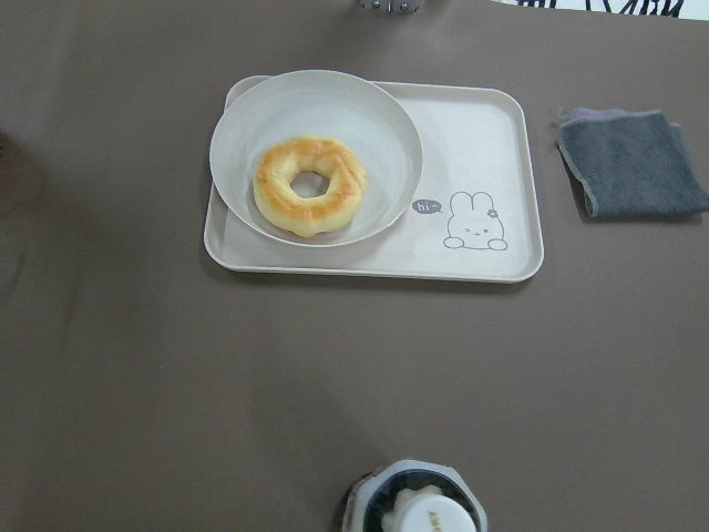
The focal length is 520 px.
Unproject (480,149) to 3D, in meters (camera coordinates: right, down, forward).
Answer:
(0.127, -0.122, 0.524)

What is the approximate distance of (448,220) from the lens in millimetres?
487

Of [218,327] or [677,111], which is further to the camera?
[677,111]

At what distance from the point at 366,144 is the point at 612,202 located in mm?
244

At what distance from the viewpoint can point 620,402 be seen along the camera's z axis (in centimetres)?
42.5

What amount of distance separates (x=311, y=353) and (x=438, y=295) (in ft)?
0.40

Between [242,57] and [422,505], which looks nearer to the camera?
[422,505]

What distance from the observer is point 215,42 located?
0.57 metres

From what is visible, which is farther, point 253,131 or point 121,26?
point 121,26

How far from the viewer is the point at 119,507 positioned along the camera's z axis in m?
0.37

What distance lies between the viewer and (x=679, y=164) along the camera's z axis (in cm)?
51.9

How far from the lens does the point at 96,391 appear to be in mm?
406

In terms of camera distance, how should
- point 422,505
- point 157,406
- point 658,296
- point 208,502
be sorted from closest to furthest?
point 422,505 → point 208,502 → point 157,406 → point 658,296

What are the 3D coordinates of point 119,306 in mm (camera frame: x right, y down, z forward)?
(-199, 32, 435)

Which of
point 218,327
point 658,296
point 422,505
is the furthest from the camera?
point 658,296

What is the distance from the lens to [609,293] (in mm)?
465

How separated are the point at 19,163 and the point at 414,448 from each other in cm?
44.7

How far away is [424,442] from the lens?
1.322 feet

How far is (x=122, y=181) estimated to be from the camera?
487 millimetres

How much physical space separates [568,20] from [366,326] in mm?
456

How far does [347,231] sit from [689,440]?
0.33m

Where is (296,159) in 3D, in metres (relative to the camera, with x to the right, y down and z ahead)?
(-0.054, -0.101, 0.472)

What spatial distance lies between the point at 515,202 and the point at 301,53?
0.28 metres
